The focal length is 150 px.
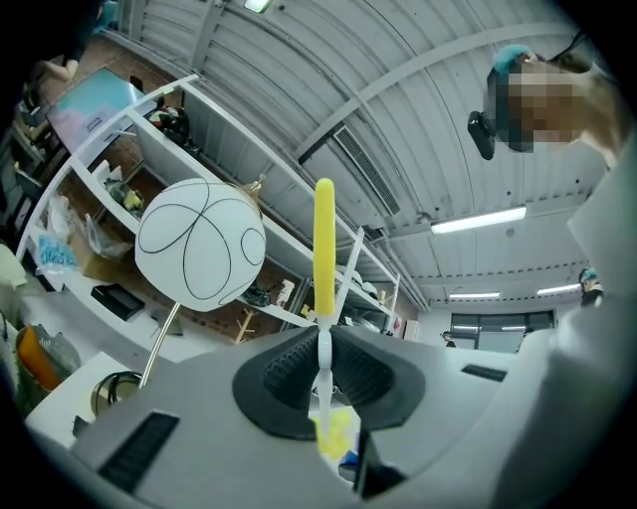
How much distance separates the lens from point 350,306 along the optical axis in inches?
84.78

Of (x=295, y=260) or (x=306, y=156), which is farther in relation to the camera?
(x=306, y=156)

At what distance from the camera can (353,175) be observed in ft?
5.435

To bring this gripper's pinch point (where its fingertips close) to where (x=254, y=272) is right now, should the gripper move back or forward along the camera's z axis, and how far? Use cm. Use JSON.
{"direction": "forward", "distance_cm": 3.5}

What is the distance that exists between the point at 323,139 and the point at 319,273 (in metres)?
1.873

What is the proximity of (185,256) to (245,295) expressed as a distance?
716 mm

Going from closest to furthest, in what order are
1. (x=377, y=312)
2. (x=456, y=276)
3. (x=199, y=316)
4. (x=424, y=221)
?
(x=199, y=316) < (x=424, y=221) < (x=377, y=312) < (x=456, y=276)

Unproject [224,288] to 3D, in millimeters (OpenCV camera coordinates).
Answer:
(-83, 31, 115)

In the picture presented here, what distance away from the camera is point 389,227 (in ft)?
8.517

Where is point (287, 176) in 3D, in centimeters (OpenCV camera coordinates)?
(-26.3, -58.3, 106.9)

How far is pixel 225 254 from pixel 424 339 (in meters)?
5.835

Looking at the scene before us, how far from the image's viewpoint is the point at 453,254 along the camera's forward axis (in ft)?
8.016

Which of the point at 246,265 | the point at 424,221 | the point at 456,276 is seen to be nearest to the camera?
the point at 246,265

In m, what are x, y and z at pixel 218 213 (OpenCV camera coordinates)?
(-0.080, -0.031, 0.102)

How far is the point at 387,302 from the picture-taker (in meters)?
1.900

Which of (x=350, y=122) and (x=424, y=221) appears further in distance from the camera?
(x=424, y=221)

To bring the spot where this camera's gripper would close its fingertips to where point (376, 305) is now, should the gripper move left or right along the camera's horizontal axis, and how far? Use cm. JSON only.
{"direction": "right", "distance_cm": 59.9}

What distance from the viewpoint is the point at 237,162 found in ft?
3.597

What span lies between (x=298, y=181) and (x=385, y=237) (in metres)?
1.755

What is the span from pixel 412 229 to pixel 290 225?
193.7 centimetres

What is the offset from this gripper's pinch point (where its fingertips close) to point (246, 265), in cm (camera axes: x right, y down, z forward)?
(-7.6, -4.1, 1.8)

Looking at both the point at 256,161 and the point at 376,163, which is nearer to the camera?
the point at 256,161

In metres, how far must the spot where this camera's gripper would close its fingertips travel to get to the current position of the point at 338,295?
1.114

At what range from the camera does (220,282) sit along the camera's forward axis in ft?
0.360

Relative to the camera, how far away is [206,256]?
96 millimetres

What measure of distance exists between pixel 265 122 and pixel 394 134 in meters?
1.693

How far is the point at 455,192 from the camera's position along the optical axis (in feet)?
4.970
